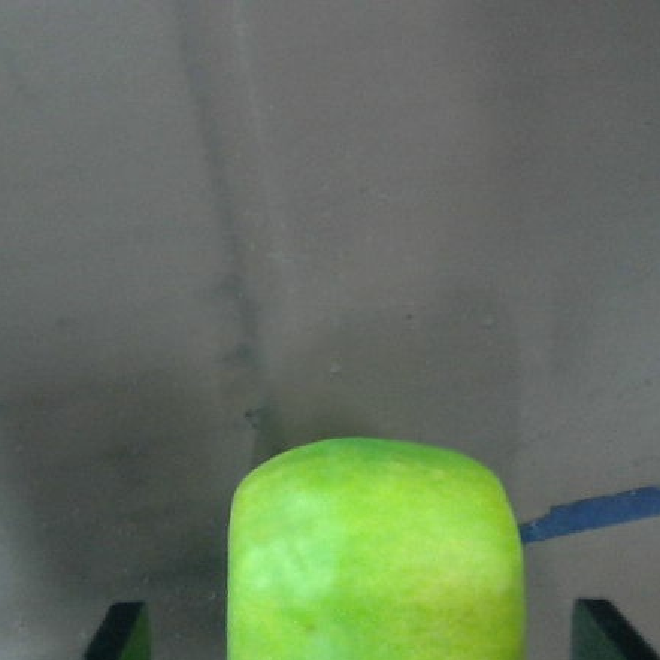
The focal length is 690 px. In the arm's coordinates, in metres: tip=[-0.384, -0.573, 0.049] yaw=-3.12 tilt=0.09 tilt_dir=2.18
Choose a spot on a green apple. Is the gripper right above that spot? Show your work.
Green apple: at (377, 593)
Going straight down, the gripper lands at: (363, 609)
Error right in the image ≈ 0.001 m
Error up in the image ≈ 0.010 m
Image right, in the arm's axes = (cos(yaw), sin(yaw)) = (cos(-3.12), sin(-3.12)) = (-1.000, -0.022)
Image up, in the arm's axes = (-sin(yaw), cos(yaw)) = (0.022, -1.000)
Move = error right × image right + error up × image up = 0.001 × (-1.000, -0.022) + 0.010 × (0.022, -1.000) = (-0.001, -0.010) m
Goal = tip + move = (-0.384, -0.573) + (-0.001, -0.010) = (-0.385, -0.583) m
Distance to move = √((-0.001)² + (-0.010)²) = 0.010 m
Lined up (within 0.02 m)? 0.010 < 0.02, so yes
